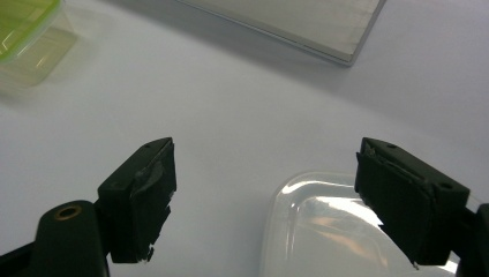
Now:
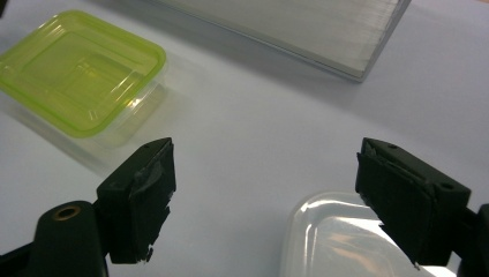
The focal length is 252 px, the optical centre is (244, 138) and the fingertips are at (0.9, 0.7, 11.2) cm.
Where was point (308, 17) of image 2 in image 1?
[297, 1]
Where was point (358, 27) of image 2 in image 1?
[347, 10]
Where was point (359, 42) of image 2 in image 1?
[348, 25]
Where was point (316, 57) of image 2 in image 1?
[305, 41]
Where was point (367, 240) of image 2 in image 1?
[351, 221]
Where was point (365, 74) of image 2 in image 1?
[353, 58]
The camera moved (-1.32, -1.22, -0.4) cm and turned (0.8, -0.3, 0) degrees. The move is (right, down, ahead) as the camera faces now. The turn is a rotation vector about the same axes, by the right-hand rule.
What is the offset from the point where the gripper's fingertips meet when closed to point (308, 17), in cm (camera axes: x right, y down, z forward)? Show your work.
Match in image 1: (297, 1)
Lens distortion: small
With the camera's turn undone = (297, 1) rotated by (-0.8, 0.3, 0) degrees = (298, 5)
Shift in y = 5 - 17 = -12 px
Pixels from centre = 5 - 138 = -133 px
Depth = (focal length * move down - pixels from centre * move ahead) / shift = (252 * (-1.22) - (-133) * (-0.4)) / (-12) = (-307.44 - 53.2) / (-12) = -360.64 / (-12) = 30.1 cm
Right of the camera = (x - centre x) * depth / focal length = (308 - 244) * 30.1 / 252 = 7.6 cm
Down from the camera = (y - centre y) * depth / focal length = (17 - 138) * 30.1 / 252 = -14.5 cm
From the fingertips = (right, down, depth) - fingertips = (7.6, -14.5, 30.1) - (0.9, 0.7, 11.2) = (6.7, -15.2, 18.9) cm
Between the fingers? no
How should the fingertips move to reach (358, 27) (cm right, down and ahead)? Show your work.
Match in image 1: (347, 10)
Lens distortion: small
With the camera's turn undone = (347, 10) rotated by (-0.8, 0.3, 0) degrees = (348, 14)
Shift in y = 14 - 27 = -13 px
Pixels from centre = 14 - 138 = -124 px
Depth = (focal length * move down - pixels from centre * move ahead) / shift = (252 * (-1.22) - (-124) * (-0.4)) / (-13) = (-307.44 - 49.6) / (-13) = -357.04 / (-13) = 27.5 cm
Right of the camera ~ 12.6 cm
Down from the camera ~ -12.3 cm
From the fingertips = (right, down, depth) - fingertips = (12.6, -12.3, 27.5) - (0.9, 0.7, 11.2) = (11.7, -13.0, 16.3) cm
Between the fingers? no
